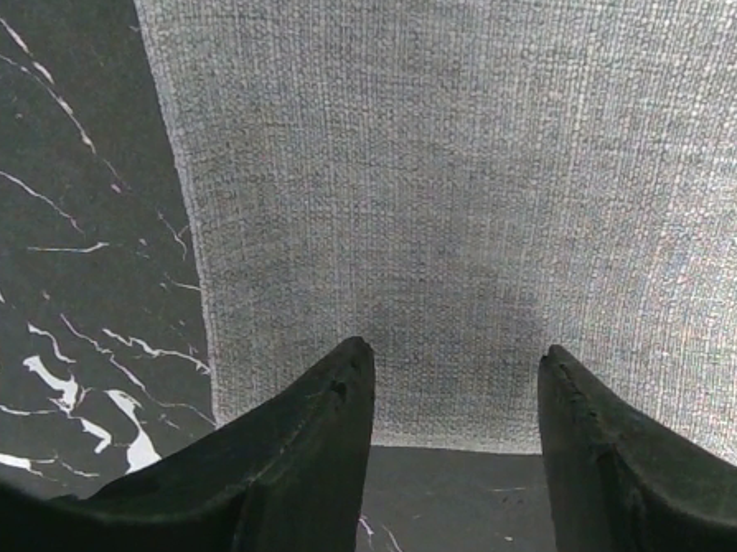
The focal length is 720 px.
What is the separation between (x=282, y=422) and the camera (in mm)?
100

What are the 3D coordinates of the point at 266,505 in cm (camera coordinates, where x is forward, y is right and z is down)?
(7.3, -1.0, 2.3)

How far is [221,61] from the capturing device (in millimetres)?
117

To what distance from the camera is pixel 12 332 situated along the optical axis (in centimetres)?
17.4

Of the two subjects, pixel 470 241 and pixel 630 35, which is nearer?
pixel 630 35

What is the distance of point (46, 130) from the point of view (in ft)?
0.451

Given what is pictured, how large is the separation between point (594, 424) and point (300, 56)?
0.070 metres

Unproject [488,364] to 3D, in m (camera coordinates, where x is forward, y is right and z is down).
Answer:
(0.156, 0.027, 0.020)

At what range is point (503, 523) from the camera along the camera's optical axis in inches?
7.88

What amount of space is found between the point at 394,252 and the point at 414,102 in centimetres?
3.0

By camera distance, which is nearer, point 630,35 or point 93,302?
point 630,35

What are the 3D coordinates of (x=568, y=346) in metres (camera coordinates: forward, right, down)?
(0.149, 0.043, 0.015)

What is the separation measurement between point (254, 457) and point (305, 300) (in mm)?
58

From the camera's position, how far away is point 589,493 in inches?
3.32

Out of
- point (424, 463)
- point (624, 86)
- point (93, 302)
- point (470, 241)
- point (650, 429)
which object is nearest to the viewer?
point (650, 429)

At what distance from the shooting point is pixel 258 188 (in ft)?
0.423

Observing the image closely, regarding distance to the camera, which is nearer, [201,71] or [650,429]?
[650,429]

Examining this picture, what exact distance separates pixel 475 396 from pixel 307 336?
42 millimetres

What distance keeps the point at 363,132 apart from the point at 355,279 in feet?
0.102

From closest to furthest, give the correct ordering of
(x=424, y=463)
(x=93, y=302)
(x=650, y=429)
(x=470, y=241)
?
1. (x=650, y=429)
2. (x=470, y=241)
3. (x=93, y=302)
4. (x=424, y=463)

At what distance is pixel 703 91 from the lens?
111 millimetres

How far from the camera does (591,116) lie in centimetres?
11.7
